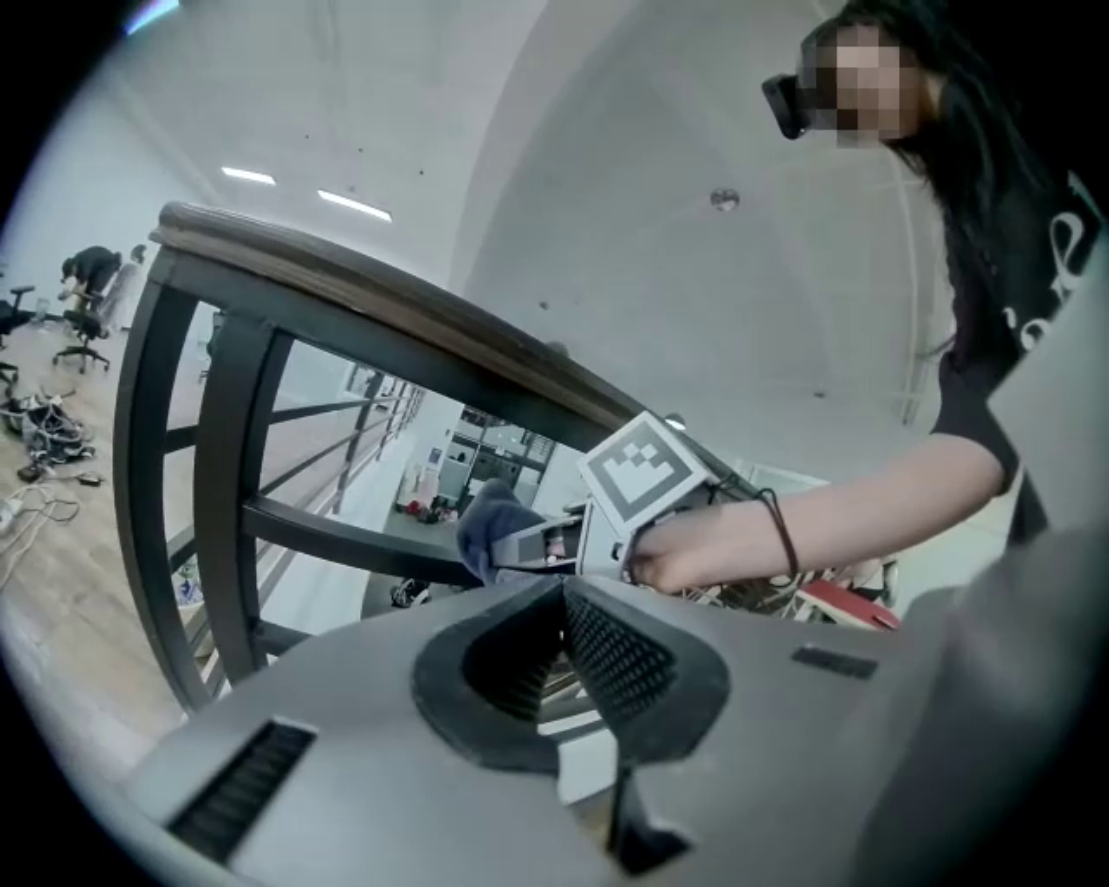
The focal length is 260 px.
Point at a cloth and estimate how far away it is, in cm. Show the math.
Position in the image: (494, 515)
Opposite edges: (468, 567), (517, 499)
Size in the image = sqrt((517 - 468)**2 + (567 - 499)**2) = 84 px
True size ~ 7.9 cm
Distance = focal length * true size / size in the image = 260 * 7.9 / 84 = 24.5 cm
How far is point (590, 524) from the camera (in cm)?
18.3
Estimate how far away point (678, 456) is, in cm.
17.0
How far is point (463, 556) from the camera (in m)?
0.215
